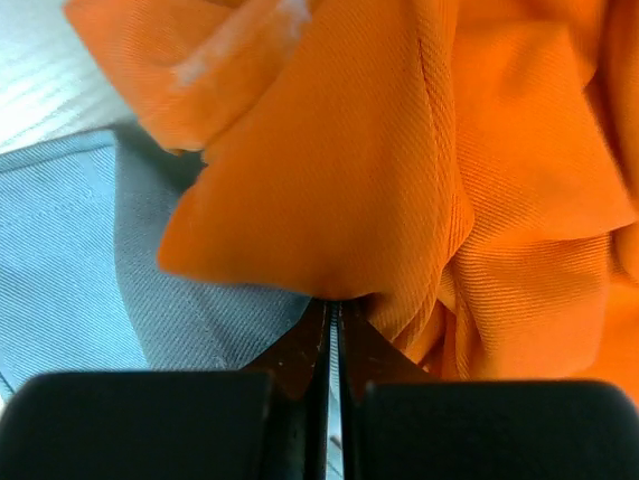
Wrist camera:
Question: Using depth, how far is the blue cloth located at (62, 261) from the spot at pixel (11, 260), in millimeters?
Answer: 20 mm

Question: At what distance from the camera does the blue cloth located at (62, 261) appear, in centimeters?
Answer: 20.2 cm

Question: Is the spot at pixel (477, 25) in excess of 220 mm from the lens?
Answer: no

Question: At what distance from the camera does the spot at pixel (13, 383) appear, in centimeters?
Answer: 21.4 cm

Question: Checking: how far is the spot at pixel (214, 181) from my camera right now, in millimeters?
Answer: 126 mm

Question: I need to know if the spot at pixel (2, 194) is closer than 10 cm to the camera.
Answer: no

